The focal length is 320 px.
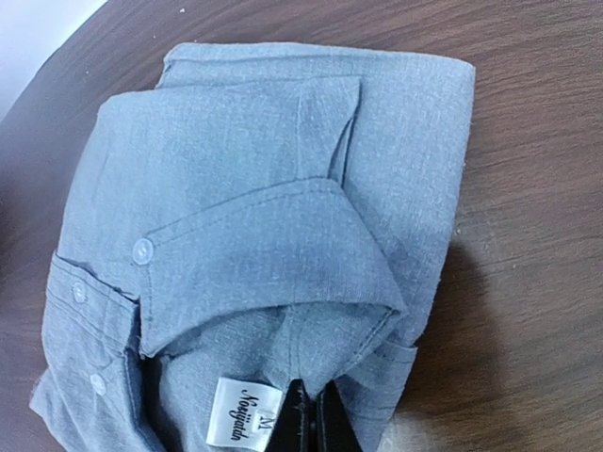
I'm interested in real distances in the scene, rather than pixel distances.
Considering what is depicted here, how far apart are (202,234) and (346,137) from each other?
0.216 ft

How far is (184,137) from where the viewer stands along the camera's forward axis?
131 mm

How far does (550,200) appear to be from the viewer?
4.05 inches

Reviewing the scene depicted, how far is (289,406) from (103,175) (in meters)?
0.158

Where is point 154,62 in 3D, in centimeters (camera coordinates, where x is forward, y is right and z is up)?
(20.7, -11.8, 12.5)

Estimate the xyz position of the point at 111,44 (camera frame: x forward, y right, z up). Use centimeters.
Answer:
(24.7, -19.7, 18.2)

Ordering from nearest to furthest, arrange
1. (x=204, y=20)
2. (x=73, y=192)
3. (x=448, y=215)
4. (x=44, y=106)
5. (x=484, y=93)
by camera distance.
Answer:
1. (x=448, y=215)
2. (x=484, y=93)
3. (x=73, y=192)
4. (x=204, y=20)
5. (x=44, y=106)

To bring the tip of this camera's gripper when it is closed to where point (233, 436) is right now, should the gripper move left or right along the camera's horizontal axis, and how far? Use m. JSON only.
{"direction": "left", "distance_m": 0.028}

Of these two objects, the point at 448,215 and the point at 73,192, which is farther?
the point at 73,192

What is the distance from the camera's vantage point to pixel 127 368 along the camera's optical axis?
0.122 metres

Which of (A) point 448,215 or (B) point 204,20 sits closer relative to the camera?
(A) point 448,215

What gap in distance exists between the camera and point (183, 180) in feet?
0.422

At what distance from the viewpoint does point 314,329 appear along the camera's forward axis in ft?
0.311

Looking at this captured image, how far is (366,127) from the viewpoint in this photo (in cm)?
11.0

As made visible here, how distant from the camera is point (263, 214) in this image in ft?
0.368

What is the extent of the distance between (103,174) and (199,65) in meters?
0.082

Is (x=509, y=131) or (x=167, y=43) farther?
(x=167, y=43)

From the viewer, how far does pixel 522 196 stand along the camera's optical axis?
4.24 inches

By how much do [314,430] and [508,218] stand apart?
103 mm

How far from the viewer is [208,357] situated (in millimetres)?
105

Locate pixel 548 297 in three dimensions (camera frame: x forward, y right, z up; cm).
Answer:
(9.7, 9.5, -2.8)

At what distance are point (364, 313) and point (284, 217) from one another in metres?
0.041

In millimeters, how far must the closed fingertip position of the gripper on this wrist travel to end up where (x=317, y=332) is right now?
21

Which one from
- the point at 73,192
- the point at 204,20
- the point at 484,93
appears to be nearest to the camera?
the point at 484,93

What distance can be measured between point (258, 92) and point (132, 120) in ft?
0.270

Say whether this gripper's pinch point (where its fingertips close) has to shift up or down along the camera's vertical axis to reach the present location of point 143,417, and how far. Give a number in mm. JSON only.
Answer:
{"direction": "down", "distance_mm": 39}

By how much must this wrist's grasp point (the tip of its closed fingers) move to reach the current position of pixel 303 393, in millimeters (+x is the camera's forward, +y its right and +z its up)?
(-10, -2, 6)
